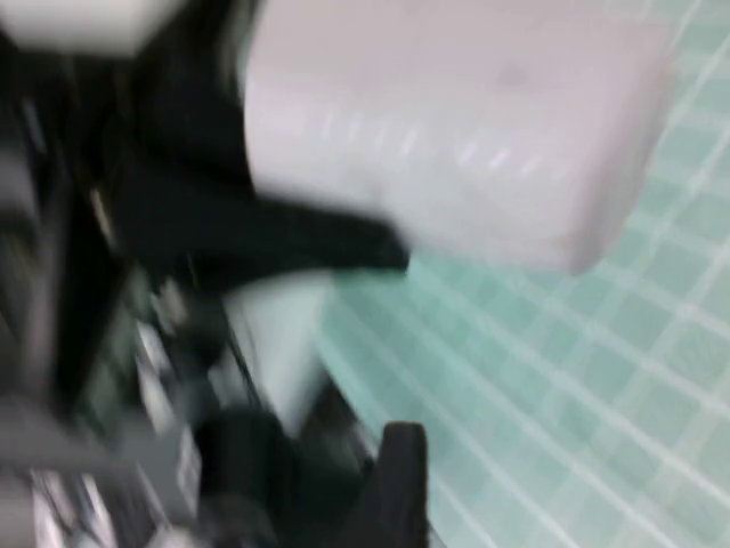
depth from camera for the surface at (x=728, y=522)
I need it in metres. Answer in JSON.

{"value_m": 0.365}

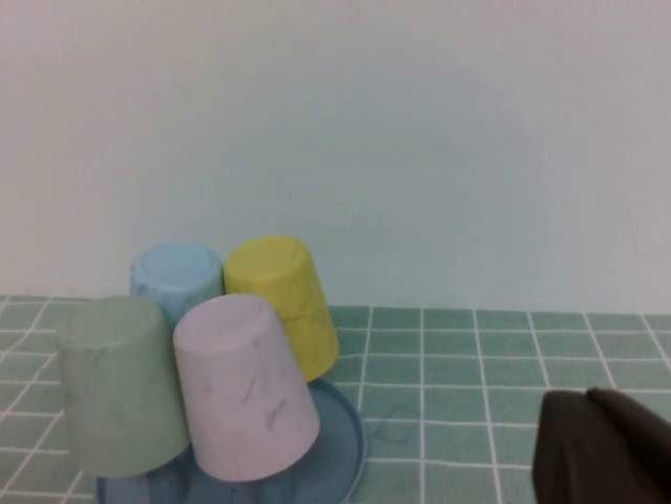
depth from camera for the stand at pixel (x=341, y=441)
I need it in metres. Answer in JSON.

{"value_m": 0.440}

